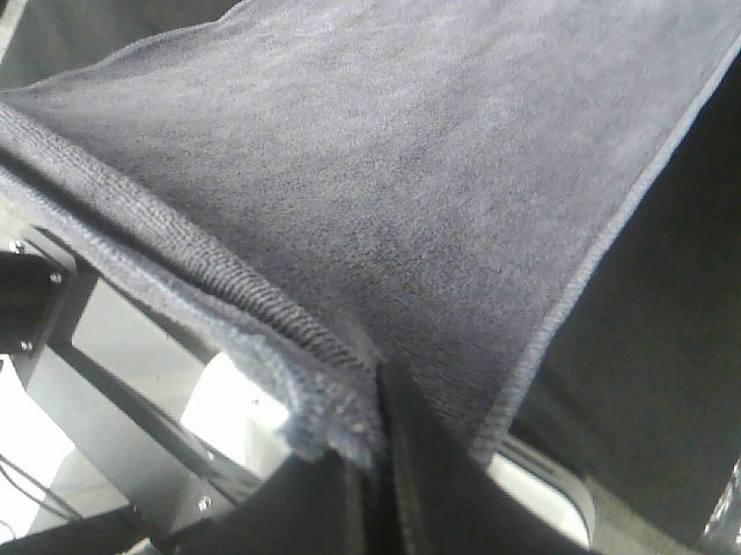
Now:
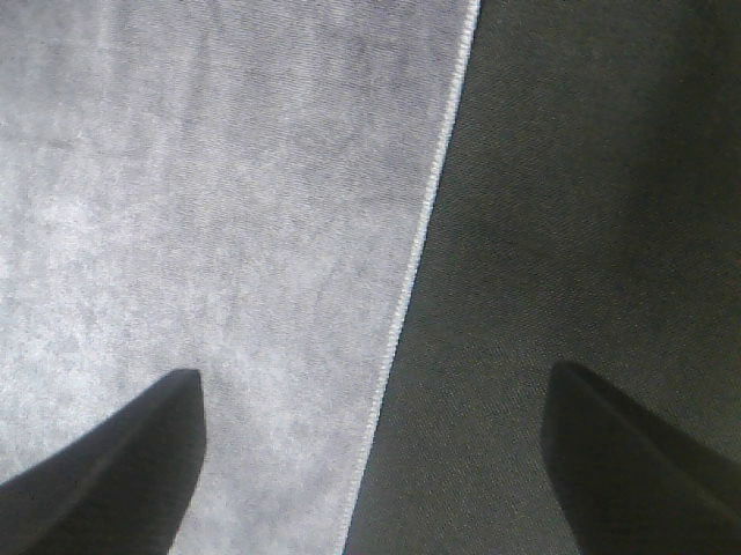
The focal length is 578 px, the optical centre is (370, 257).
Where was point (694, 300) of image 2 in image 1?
out of view
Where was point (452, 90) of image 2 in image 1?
out of view
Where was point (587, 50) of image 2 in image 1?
out of view
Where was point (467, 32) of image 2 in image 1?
out of view
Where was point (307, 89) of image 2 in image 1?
out of view
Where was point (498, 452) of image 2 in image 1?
out of view
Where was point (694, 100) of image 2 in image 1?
out of view
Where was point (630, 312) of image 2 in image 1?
out of view
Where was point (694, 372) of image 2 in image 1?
out of view
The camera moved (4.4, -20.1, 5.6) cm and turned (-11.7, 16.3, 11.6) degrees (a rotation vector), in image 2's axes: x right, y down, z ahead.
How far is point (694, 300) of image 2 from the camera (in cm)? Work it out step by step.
In image 1: out of view, so can't triangulate
Estimated depth: about 31.7 cm
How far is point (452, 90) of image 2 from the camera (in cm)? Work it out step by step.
In image 1: out of view, so can't triangulate
Estimated depth: about 31.8 cm
